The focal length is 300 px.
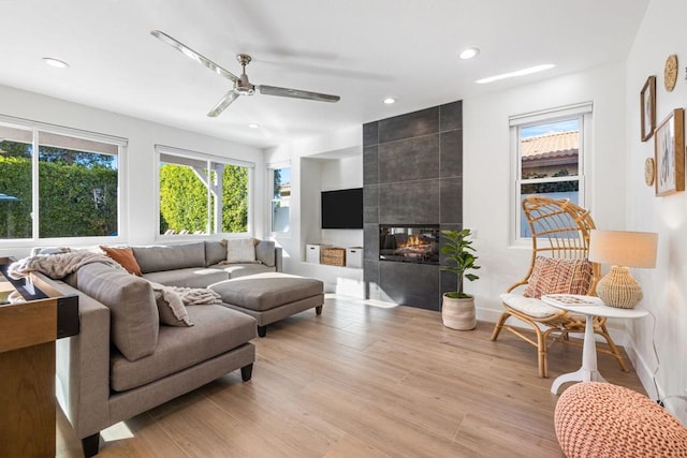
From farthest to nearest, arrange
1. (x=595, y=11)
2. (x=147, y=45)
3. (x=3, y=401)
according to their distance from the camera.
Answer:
(x=147, y=45) → (x=595, y=11) → (x=3, y=401)

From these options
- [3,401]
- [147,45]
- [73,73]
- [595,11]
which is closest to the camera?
[3,401]

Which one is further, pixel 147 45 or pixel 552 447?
pixel 147 45

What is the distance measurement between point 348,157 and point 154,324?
4543 millimetres

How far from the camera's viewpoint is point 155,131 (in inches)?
184

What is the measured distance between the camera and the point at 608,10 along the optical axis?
219cm

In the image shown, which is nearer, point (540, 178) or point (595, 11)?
point (595, 11)

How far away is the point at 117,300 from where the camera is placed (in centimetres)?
164

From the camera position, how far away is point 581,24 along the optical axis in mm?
2344

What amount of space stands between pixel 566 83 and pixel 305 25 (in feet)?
8.94

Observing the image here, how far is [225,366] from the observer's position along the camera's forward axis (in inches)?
83.7

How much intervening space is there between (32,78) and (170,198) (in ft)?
7.01

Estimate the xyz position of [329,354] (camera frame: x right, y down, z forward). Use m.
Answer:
(-0.13, 1.12, 2.72)

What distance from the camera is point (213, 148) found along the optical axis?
5.48 metres

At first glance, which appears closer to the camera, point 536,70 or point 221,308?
point 221,308

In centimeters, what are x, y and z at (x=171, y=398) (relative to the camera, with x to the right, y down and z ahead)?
(-103, 101, 182)

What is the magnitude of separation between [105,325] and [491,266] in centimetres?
360

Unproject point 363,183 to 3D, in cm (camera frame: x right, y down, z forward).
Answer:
(31, -71, 479)

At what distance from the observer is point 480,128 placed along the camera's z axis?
3.67 meters

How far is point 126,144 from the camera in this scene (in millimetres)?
4367

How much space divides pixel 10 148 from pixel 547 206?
6.07m

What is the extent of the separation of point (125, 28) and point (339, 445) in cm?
328

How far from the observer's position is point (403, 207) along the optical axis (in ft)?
14.2
